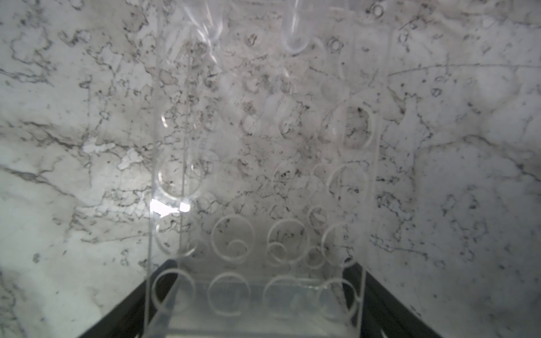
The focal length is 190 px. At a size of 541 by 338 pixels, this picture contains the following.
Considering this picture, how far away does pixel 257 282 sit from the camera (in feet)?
0.328

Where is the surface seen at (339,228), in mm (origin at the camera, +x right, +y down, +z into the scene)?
(41, 33, 100)

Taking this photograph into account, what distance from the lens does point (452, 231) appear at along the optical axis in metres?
0.102

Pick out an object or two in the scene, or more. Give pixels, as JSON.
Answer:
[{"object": "clear rack", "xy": [258, 175]}]

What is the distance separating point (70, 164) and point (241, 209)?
0.281 feet

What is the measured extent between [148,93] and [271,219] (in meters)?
0.084

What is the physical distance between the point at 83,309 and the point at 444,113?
8.22 inches

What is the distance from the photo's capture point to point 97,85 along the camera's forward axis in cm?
9.1

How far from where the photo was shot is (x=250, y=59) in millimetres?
92

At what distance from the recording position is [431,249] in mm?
102

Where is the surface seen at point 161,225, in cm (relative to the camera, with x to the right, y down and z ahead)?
(-5.1, 3.0, 9.6)

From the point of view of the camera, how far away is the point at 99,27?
3.50 inches

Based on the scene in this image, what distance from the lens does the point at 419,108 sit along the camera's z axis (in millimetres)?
97

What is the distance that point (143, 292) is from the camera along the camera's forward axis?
0.071 metres

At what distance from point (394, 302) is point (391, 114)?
3.07 inches
